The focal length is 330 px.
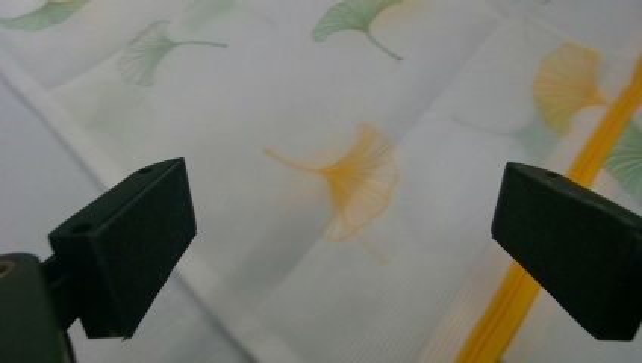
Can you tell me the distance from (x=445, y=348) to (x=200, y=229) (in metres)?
0.11

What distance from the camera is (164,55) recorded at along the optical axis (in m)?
0.19

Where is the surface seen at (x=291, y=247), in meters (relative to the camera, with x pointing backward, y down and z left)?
(-0.136, 0.027, 0.012)

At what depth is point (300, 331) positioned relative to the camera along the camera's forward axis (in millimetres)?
121

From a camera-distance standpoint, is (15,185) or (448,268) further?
(15,185)

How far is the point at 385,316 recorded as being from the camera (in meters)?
0.12

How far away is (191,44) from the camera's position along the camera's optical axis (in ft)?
0.64

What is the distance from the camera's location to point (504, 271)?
0.13 metres

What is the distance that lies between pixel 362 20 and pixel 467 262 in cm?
15.3

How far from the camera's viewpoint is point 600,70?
0.18 meters

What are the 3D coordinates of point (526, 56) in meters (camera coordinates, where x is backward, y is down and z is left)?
(-0.183, -0.070, -0.115)

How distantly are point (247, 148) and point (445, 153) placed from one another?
9.5 cm

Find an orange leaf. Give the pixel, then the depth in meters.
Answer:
(356, 182), 0.149 meters

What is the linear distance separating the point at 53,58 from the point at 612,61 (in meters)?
0.32

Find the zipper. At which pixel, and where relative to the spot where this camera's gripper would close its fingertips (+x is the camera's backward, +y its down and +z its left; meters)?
[512,298], offset (-0.013, 0.043, -0.063)

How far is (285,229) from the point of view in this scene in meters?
0.14

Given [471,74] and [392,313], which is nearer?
[392,313]

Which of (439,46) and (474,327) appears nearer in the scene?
(474,327)

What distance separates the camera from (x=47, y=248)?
13.8cm
